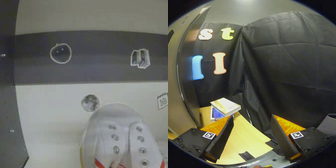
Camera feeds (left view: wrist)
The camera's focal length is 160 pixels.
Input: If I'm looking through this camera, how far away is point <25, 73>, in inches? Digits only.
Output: 14.7
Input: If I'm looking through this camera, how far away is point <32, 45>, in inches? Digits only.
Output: 14.3
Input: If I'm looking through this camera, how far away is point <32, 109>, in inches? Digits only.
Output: 15.2
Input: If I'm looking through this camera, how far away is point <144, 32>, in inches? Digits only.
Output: 14.4
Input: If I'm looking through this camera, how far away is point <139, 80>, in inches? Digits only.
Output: 15.1
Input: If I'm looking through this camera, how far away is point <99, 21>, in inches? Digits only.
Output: 14.2
